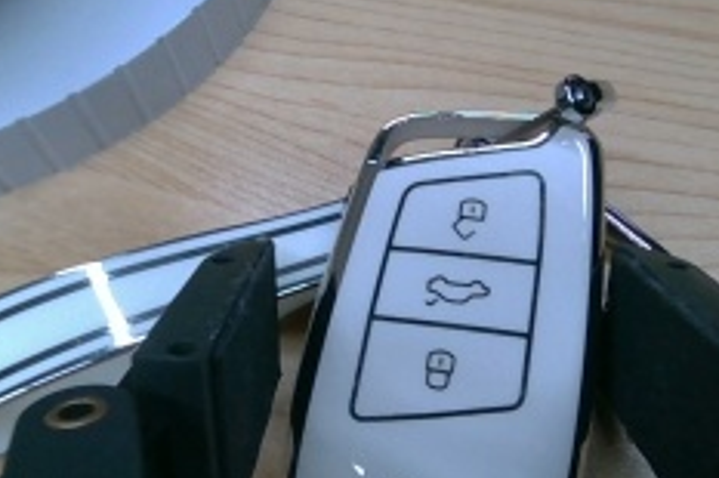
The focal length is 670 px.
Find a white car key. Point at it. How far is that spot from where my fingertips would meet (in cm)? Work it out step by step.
Where the fingertips would meet: at (437, 310), depth ≈ 11.2 cm
White car key: at (442, 387), depth ≈ 8.9 cm
Forward = object depth - fingertip depth = 8.9 - 11.2 = -2.3 cm
Right of the fingertips ≈ -0.1 cm
Down from the fingertips ≈ 0.9 cm
Straight-line distance = √(forward² + right² + down²) = √((-2.3)² + (-0.1)² + 0.9²) = 2.5 cm
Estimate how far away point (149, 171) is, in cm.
13.3
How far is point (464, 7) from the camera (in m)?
0.15
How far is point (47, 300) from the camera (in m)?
0.10
